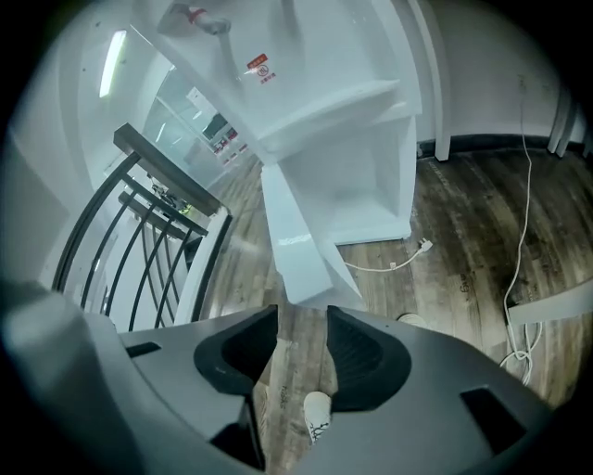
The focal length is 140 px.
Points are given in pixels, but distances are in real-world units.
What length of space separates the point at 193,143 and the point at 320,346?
13.531 ft

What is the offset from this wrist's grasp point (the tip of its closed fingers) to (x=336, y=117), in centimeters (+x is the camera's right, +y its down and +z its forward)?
(6.3, -22.0, 4.5)

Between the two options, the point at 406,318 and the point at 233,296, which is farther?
the point at 233,296

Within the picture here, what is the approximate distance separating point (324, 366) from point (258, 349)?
408mm

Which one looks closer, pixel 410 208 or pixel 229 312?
pixel 410 208

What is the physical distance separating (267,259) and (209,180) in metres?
3.916

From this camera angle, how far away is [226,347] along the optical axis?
0.185ft

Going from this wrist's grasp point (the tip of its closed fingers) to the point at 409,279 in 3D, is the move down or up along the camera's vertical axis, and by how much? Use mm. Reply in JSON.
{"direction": "down", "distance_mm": 68}

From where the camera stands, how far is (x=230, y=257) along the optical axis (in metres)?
0.913

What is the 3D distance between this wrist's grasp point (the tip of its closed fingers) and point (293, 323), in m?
0.432

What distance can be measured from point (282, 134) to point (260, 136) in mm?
48

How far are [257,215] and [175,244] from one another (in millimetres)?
2101

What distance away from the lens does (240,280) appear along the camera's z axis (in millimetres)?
734

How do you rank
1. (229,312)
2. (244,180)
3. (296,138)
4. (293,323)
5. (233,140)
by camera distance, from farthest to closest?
(233,140) > (244,180) > (229,312) > (293,323) > (296,138)

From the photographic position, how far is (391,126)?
6.85 inches

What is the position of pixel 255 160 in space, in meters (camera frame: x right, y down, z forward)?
(-0.649, -1.257, 2.030)

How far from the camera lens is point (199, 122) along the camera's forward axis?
2.060m

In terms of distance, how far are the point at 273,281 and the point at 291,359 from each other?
32.1 centimetres

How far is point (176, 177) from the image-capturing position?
927 mm

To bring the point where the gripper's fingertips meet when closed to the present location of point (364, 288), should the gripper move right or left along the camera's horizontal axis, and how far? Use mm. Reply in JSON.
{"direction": "right", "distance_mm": 224}

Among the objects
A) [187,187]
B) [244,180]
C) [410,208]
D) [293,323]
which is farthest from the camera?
[244,180]

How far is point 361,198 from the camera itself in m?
0.465

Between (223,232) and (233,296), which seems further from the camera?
(223,232)

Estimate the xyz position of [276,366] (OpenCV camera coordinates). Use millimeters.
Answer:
(-68, 457, 393)

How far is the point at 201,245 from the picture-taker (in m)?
1.120

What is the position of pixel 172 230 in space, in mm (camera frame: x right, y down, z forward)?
(-2122, -147, 1953)

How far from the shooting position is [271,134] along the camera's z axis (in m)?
0.199
